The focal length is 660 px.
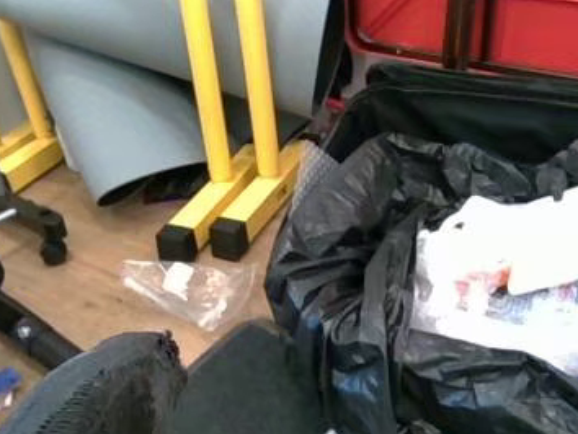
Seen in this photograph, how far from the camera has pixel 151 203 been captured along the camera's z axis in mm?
1244

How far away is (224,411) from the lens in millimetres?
809

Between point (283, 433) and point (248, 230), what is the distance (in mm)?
393

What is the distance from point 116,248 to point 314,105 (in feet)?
1.368

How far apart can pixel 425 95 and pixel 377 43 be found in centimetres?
36.4

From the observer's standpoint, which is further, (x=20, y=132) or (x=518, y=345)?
(x=20, y=132)

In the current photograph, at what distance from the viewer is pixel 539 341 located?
61.8 cm

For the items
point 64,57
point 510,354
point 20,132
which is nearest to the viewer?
point 510,354

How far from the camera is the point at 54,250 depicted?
3.577 ft

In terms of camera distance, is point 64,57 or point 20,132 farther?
point 20,132

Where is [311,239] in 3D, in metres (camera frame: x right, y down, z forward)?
(0.024, 0.024, 0.709)

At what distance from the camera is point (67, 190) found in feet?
4.285

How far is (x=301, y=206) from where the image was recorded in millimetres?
735

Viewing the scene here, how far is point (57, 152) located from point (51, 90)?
0.700 ft

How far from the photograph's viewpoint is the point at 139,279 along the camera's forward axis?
3.162ft

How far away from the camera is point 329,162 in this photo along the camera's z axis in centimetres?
79.1

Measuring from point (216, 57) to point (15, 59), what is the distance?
16.59 inches

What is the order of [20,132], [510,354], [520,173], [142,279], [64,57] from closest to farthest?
[510,354] < [520,173] < [142,279] < [64,57] < [20,132]

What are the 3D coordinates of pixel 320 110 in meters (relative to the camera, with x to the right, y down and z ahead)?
(0.063, -0.205, 1.291)

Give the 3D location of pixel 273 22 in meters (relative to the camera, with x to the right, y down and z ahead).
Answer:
(-0.023, -0.305, 1.060)

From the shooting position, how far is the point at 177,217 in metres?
1.087

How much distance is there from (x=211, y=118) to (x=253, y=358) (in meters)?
0.417

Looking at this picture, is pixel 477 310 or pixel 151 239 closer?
pixel 477 310
